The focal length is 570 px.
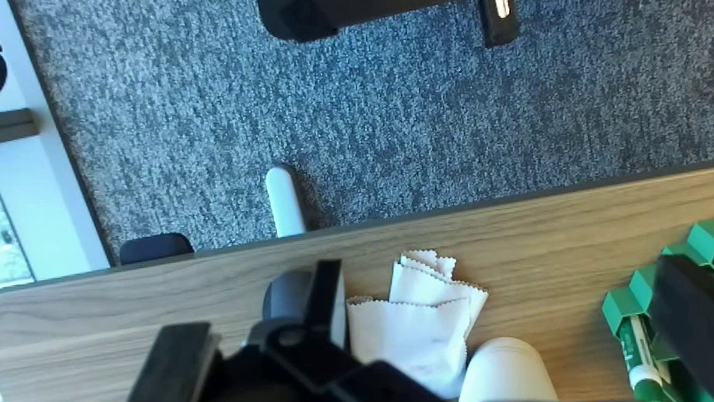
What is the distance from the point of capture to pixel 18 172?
53.04 inches

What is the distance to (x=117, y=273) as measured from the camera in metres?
0.506

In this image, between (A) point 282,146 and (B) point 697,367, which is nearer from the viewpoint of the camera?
(B) point 697,367

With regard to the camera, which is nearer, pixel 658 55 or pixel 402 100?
pixel 658 55

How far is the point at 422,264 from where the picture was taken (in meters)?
0.429

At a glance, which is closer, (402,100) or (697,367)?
(697,367)

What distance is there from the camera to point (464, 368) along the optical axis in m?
0.441

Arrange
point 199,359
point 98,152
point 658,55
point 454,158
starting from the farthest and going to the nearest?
point 98,152, point 454,158, point 658,55, point 199,359

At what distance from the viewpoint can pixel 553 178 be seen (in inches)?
43.40

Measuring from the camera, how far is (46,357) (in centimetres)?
54.6

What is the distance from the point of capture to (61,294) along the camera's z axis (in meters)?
0.524

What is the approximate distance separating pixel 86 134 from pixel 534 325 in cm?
117.7

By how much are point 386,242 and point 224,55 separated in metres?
0.890

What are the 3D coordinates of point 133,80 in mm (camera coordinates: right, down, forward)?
(-473, -255, 1261)

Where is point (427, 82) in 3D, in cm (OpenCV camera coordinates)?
(14.0, -23.4, 112.5)

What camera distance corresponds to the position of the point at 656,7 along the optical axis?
980mm

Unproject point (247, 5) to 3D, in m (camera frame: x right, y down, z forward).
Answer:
(-0.216, -0.389, 1.172)

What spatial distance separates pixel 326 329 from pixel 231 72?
1.165m

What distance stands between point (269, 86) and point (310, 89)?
8.9 centimetres

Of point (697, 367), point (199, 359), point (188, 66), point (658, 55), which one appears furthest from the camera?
point (188, 66)

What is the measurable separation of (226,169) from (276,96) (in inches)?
8.05

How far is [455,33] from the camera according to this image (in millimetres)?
1088

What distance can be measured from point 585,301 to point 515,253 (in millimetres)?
65
